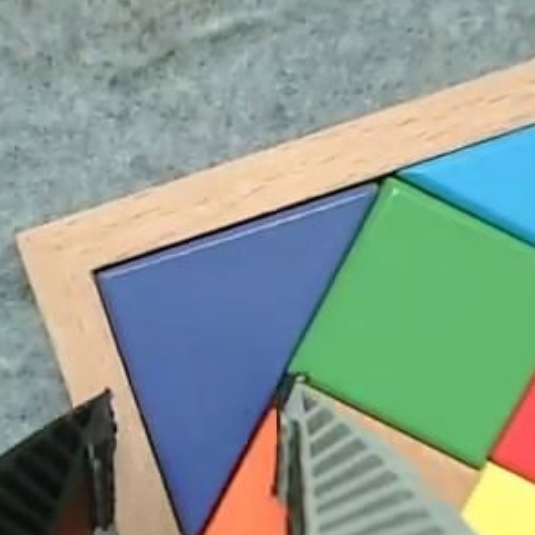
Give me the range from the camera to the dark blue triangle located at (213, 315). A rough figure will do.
The dark blue triangle located at (213, 315) sits about 13 cm away.
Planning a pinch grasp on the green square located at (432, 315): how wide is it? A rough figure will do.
roughly 3 cm
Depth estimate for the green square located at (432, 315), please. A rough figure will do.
It's roughly 13 cm from the lens.
